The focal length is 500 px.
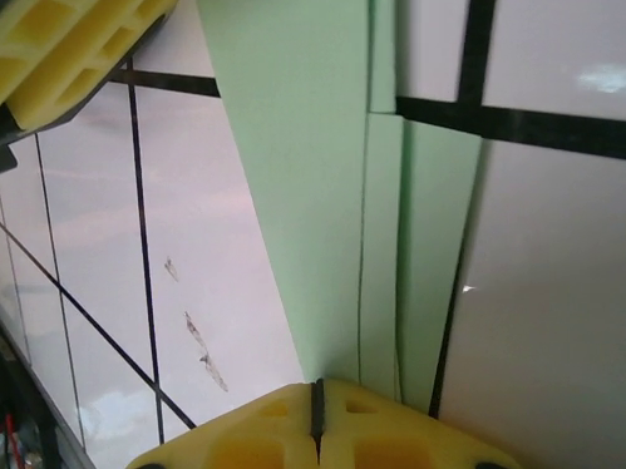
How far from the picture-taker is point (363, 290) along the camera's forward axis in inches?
3.32

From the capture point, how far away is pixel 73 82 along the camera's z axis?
0.093 m

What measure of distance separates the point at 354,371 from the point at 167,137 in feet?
0.243

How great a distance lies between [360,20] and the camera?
71 mm

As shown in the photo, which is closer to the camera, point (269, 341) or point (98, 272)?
point (269, 341)

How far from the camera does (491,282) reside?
67 mm

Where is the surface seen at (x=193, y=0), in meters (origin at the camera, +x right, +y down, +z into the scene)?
(-0.025, -0.049, 0.102)

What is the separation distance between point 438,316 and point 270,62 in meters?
0.052

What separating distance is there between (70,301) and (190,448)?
18.3 centimetres

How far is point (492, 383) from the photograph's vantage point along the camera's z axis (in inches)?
2.75

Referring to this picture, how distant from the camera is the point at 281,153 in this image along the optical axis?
3.60 inches

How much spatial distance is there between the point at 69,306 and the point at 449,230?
0.209 metres

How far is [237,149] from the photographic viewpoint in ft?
0.334

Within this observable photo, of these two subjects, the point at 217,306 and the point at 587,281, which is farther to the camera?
the point at 217,306

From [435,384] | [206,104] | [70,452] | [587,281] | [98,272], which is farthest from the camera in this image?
[70,452]

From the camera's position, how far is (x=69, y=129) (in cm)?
17.6

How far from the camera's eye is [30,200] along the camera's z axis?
0.239 m

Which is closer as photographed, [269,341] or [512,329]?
[512,329]

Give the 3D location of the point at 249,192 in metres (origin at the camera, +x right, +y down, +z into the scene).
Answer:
(-0.013, -0.009, 0.103)

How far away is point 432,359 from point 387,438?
0.046ft

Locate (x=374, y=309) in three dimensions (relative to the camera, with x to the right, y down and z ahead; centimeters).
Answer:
(1.0, 1.2, 8.3)

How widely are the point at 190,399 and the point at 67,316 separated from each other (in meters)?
0.121

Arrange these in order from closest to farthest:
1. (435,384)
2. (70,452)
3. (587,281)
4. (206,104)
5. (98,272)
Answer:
(587,281) < (435,384) < (206,104) < (98,272) < (70,452)
